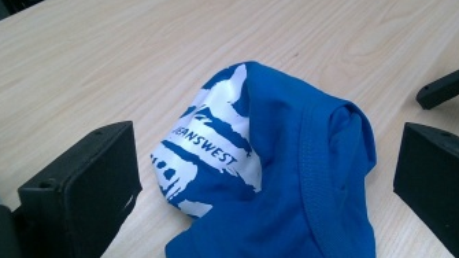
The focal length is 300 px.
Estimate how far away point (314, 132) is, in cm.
16.8
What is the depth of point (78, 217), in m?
0.065
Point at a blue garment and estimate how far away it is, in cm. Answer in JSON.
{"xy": [263, 158], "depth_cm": 18.5}
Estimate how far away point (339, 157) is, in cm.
15.8
